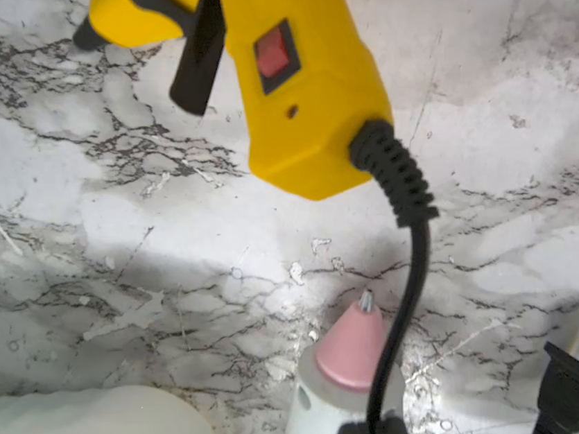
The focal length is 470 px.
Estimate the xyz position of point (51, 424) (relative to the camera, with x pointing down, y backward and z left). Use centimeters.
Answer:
(7.7, -21.2, 9.2)

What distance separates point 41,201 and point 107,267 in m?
0.039

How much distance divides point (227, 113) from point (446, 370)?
0.444ft

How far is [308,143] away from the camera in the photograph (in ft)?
0.310

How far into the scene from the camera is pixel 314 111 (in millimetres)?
94

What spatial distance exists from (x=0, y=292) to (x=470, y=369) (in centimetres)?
21.6

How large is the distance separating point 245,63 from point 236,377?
154 millimetres

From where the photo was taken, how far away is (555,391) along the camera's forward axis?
16.1 centimetres

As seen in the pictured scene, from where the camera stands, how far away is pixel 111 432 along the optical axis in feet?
0.652

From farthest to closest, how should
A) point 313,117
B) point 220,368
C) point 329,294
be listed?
point 220,368, point 329,294, point 313,117

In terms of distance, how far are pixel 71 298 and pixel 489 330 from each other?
7.34 inches

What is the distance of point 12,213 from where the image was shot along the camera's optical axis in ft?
0.762

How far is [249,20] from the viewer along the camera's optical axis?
107 millimetres

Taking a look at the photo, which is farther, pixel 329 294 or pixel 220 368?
pixel 220 368

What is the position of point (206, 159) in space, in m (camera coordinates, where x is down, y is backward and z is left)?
(-0.023, -0.200, 0.032)

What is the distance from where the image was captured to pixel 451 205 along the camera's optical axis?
175mm

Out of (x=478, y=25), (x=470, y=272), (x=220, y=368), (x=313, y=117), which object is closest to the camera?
(x=313, y=117)

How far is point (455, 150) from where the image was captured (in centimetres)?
17.0

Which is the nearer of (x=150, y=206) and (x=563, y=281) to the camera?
(x=563, y=281)

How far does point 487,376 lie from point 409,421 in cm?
4.0

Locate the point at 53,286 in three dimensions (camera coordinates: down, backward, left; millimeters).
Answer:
(28, -236, 103)

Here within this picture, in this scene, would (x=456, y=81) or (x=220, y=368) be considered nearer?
(x=456, y=81)

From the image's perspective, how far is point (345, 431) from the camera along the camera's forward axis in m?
0.092
